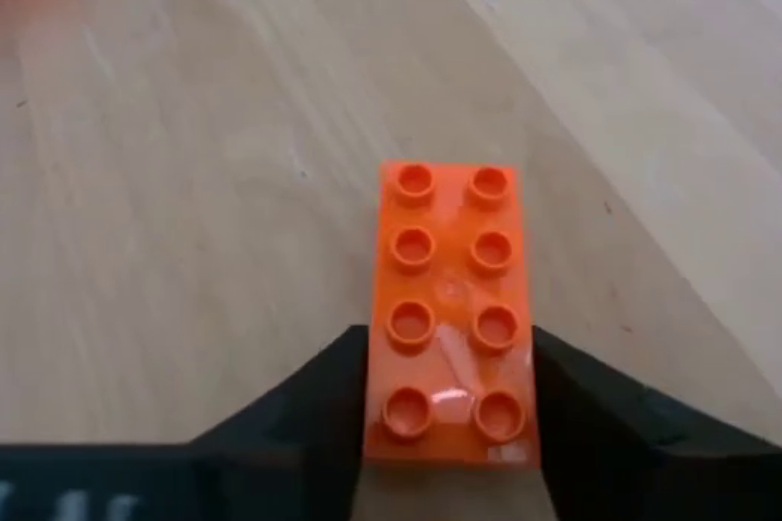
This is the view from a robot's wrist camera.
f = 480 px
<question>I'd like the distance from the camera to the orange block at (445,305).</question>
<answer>around 9.4 centimetres</answer>
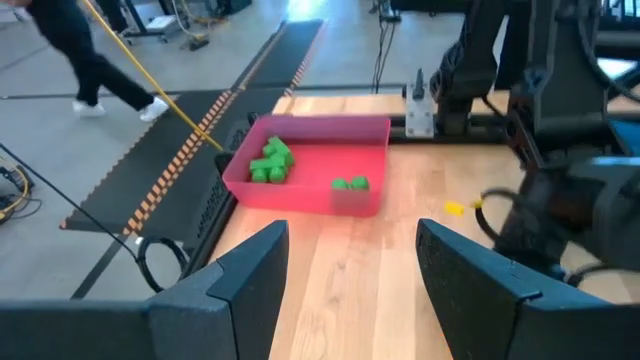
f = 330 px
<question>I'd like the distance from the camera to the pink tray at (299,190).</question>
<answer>around 48.3 centimetres</answer>
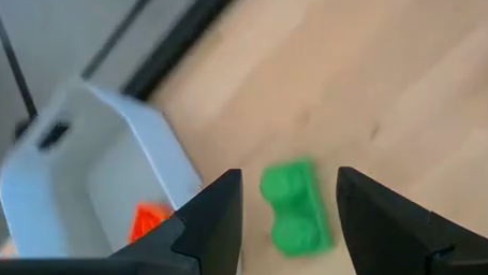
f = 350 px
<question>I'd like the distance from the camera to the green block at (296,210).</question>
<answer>around 22.3 centimetres</answer>
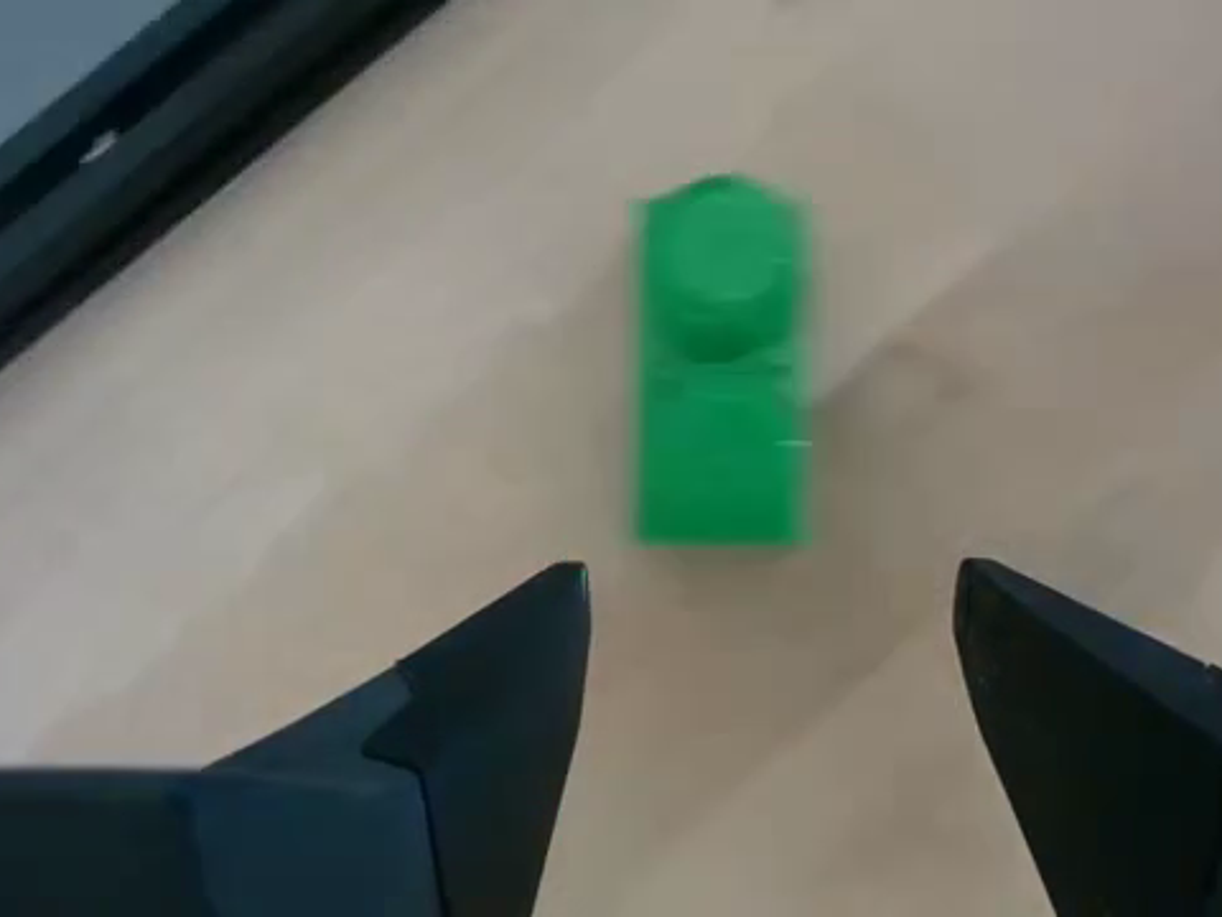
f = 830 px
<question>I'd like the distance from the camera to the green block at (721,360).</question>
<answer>around 13.4 centimetres</answer>
